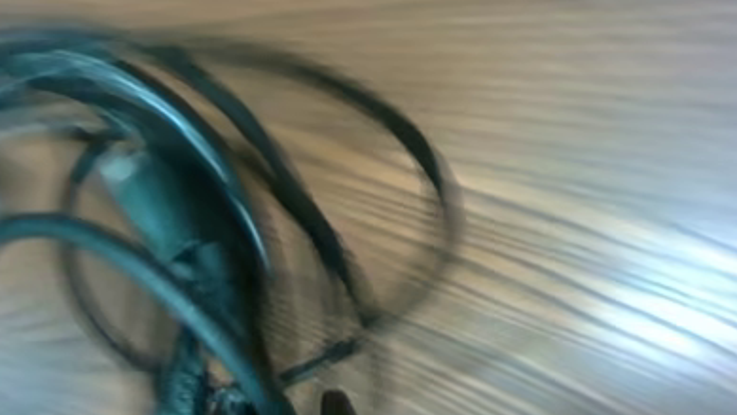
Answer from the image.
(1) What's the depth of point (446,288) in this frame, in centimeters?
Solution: 28.3cm or so.
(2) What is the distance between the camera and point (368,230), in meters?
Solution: It's roughly 0.308m from the lens.
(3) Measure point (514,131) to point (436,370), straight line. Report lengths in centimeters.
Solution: Somewhere around 11.2cm.
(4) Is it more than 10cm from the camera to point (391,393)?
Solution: Yes
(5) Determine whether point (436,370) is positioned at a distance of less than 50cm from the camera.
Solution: Yes
